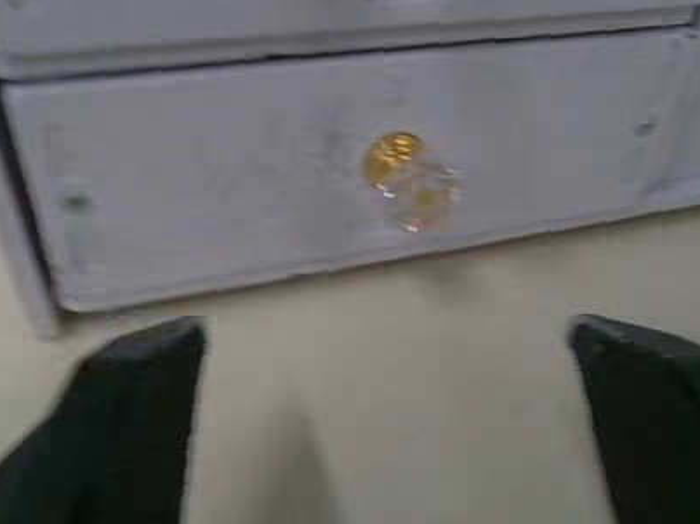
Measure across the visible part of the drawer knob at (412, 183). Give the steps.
Physical span ≈ 1.6 cm
Opposite edges: (387, 210), (436, 158)
Span in pixels = √((436 − 387)² + (210 − 158)²) = 71 px
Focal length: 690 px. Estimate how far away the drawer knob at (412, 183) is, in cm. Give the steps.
Distance from the camera = focal length × physical span / span in pixels = 690 × 1.6 / 71 = 15.5 cm
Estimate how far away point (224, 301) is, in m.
0.160
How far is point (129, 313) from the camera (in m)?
0.156
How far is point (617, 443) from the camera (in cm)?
8.2
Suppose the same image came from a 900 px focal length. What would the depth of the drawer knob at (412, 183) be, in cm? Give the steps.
Distance from the camera = focal length × physical span / span in pixels = 900 × 1.6 / 71 = 20.3 cm
